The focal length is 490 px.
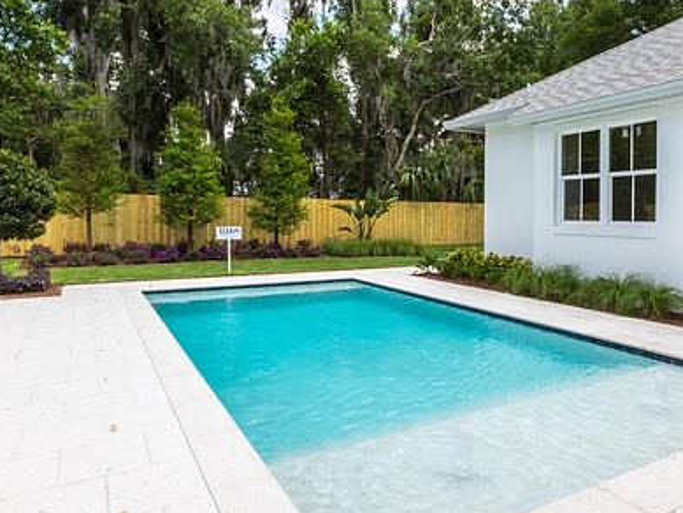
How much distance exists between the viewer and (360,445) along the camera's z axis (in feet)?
10.6

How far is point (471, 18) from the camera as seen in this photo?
19.8 m

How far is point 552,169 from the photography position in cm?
776

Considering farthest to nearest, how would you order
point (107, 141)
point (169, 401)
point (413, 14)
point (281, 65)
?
point (413, 14), point (281, 65), point (107, 141), point (169, 401)

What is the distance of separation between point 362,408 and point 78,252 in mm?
11393

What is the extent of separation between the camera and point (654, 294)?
5853mm

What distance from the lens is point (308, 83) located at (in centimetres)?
1701

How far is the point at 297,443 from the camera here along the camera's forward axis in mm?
3333

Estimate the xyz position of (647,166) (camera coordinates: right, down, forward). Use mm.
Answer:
(4187, -1243, 6381)

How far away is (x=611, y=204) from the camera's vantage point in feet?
22.7

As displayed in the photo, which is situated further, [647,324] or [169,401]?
[647,324]

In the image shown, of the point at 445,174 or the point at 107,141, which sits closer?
the point at 107,141

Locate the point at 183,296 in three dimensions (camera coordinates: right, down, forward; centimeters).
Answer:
(-272, 66, 865)

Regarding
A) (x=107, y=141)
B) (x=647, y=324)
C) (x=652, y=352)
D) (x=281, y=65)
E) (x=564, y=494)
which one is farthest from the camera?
(x=281, y=65)

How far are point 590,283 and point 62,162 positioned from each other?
11807mm

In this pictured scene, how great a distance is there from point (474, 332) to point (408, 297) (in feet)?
7.63

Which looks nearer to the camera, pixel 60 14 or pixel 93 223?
pixel 93 223

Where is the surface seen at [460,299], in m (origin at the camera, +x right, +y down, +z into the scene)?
(1.84, 0.64, 7.40)

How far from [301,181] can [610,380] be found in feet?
36.7

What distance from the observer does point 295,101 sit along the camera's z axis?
17252 millimetres

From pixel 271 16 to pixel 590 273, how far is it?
17.4 meters

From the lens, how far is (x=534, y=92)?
9.15 meters

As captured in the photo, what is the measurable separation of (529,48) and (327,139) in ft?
31.8
